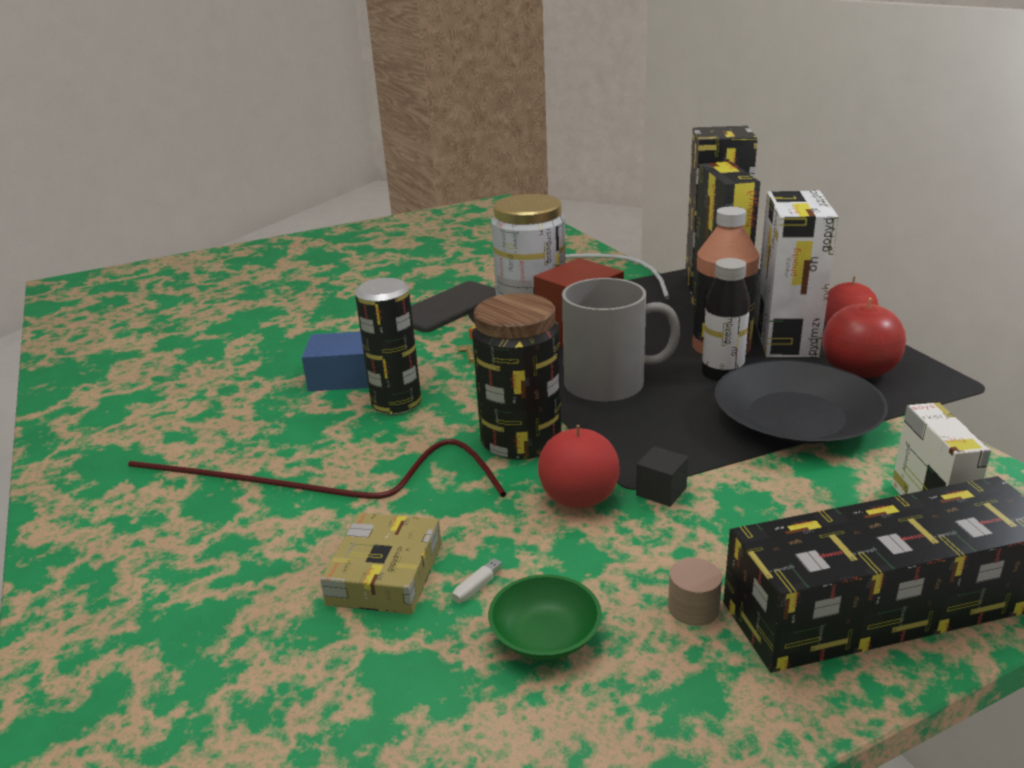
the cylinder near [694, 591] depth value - 581 mm.
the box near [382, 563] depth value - 630 mm.
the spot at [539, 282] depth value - 982 mm.
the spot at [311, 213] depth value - 4477 mm.
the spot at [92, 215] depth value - 3455 mm.
